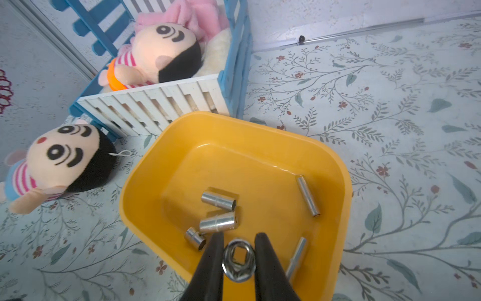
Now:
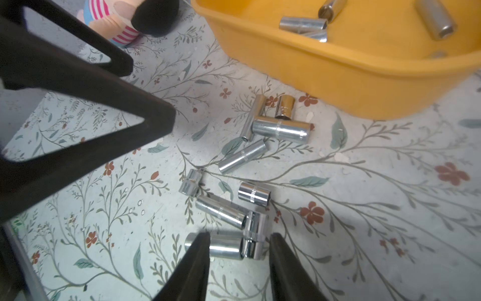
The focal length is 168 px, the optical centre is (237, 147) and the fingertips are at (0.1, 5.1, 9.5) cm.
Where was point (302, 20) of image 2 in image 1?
[218, 198]
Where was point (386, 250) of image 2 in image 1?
out of view
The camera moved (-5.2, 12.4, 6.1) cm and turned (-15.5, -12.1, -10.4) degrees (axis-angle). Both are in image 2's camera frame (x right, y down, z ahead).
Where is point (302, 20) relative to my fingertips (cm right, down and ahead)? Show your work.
Match in image 1: (218, 198)
Lens distortion: small, but non-square pixels can throw off triangulation
Depth by eye: about 17.8 cm
Right of the camera: about 6.9 cm
Down from the camera: about -12.5 cm
From the fingertips = (right, down, depth) - fingertips = (6.9, -12.5, 17.8) - (0.1, 5.1, 9.5) = (6.8, -17.6, 8.3) cm
Between the fingers? no
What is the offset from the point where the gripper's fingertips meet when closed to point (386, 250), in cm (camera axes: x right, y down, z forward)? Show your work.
Match in image 1: out of view, so can't triangulate
Depth by eye: about 10.7 cm
Right of the camera: about 9.5 cm
Down from the camera: about 6.1 cm
From the fingertips = (right, down, depth) - fingertips = (9.5, 6.1, 10.7) - (0.1, 5.1, 9.5) = (9.4, 1.0, 1.2) cm
Between the fingers? no
